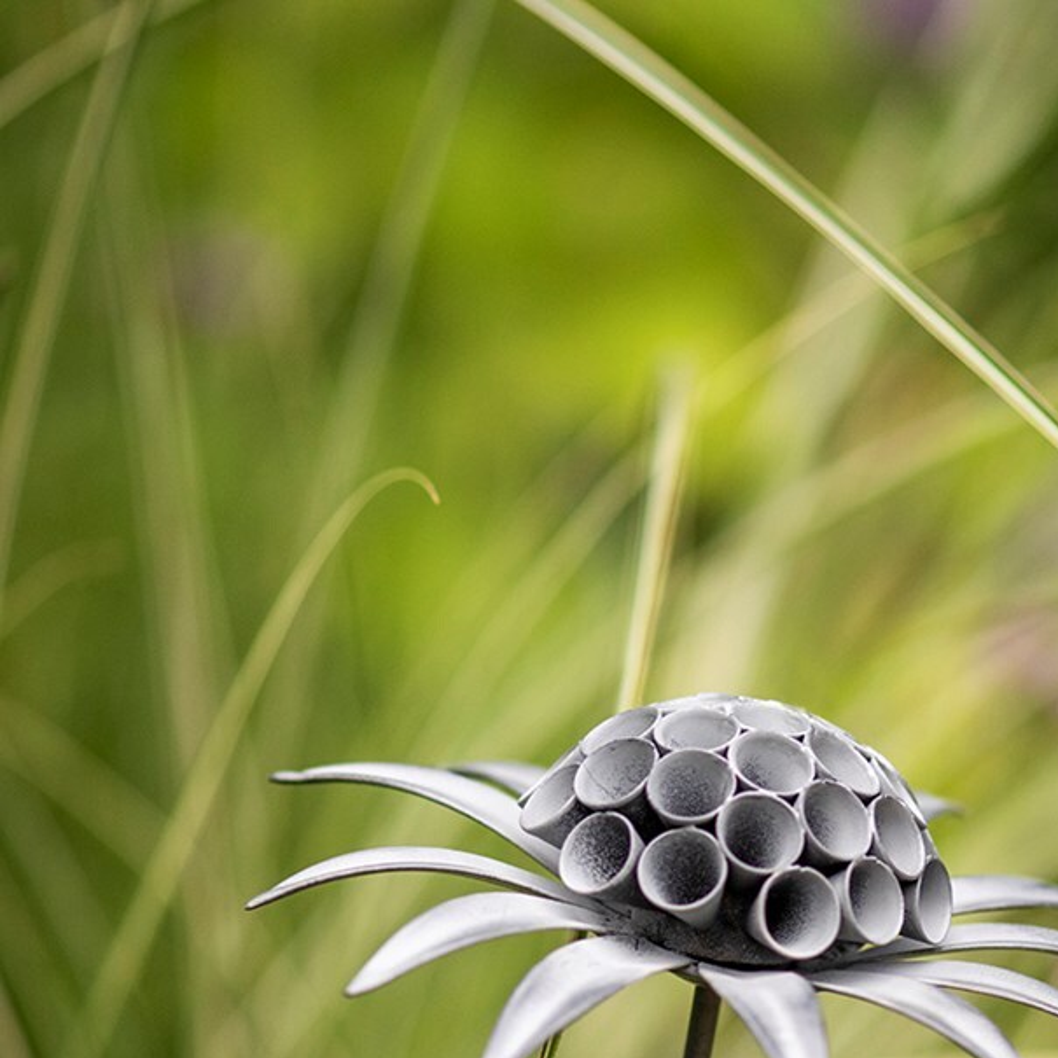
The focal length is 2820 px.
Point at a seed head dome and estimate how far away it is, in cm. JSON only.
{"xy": [740, 833], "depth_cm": 39.0}
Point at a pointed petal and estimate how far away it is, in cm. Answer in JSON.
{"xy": [417, 866], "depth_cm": 37.6}
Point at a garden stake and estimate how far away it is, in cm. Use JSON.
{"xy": [733, 918], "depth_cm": 38.9}
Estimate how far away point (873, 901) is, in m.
0.392
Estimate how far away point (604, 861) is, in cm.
38.9
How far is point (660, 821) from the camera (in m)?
0.396
